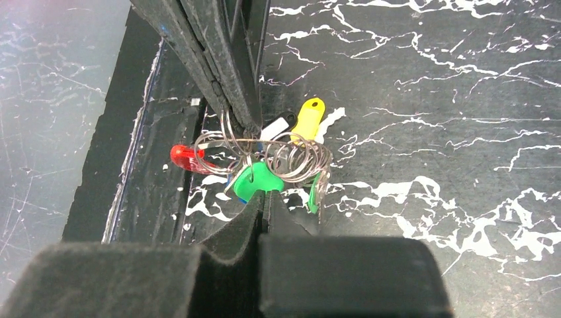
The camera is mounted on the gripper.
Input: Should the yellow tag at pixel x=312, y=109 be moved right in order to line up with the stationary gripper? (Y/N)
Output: N
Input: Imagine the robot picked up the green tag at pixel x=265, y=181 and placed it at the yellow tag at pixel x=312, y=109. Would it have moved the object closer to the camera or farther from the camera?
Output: farther
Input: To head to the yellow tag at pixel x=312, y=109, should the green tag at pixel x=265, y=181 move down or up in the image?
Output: up
